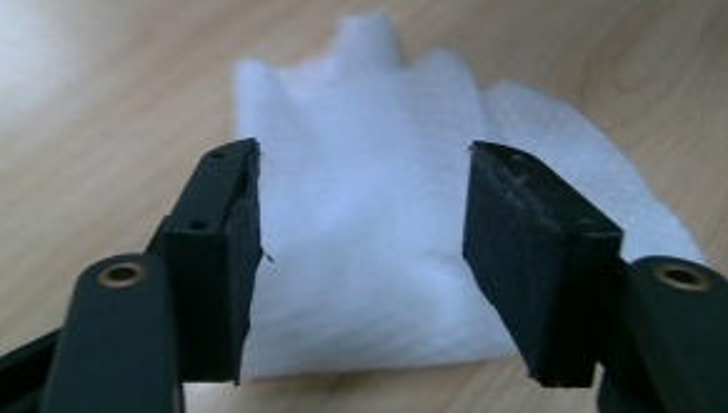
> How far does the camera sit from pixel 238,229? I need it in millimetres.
~82 mm
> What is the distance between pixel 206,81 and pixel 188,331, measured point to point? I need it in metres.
~0.114 m
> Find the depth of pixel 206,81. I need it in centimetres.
~16.9 cm
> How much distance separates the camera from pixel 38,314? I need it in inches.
~5.0 in
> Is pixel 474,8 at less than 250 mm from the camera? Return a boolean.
true
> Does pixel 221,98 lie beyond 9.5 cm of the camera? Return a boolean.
true
